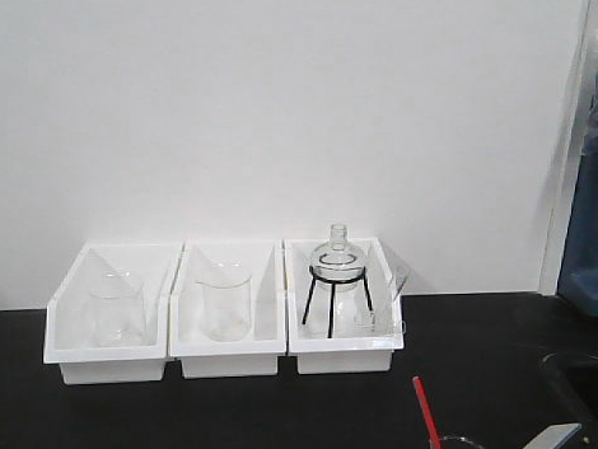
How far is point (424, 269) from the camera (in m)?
1.056
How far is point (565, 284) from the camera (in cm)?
105.0
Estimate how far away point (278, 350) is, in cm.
83.2
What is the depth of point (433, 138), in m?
0.967
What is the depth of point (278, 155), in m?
0.963
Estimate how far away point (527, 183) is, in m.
1.012
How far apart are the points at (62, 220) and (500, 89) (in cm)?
70.6
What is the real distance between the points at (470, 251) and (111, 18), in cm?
65.6
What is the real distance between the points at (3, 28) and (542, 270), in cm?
91.0
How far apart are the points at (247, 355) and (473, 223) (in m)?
0.441
